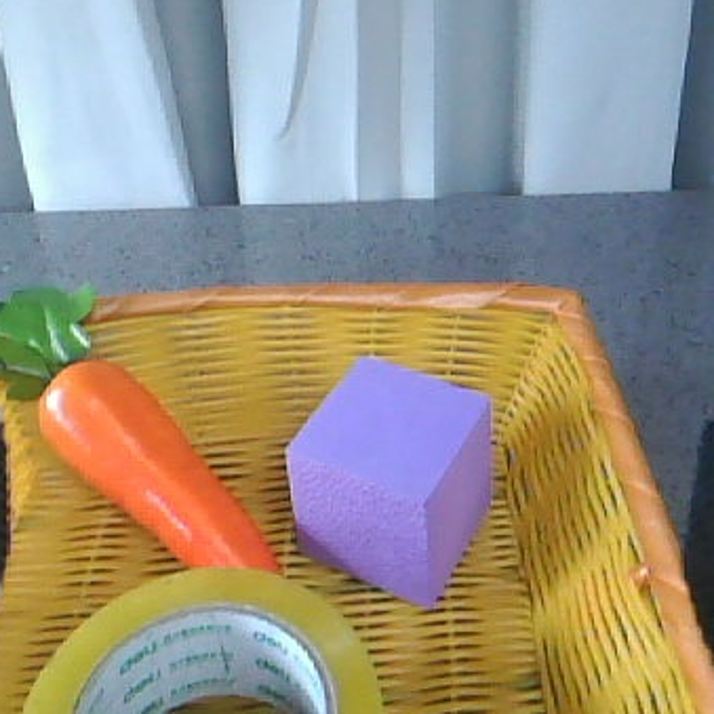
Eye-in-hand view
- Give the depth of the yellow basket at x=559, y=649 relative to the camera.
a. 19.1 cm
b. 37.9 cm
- b. 37.9 cm
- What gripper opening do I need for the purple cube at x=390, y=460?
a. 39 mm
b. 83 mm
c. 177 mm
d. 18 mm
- b. 83 mm
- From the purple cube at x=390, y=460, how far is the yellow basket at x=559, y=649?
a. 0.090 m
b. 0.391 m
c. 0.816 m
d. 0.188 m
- a. 0.090 m
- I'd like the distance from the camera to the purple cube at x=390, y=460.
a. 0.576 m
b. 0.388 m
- b. 0.388 m
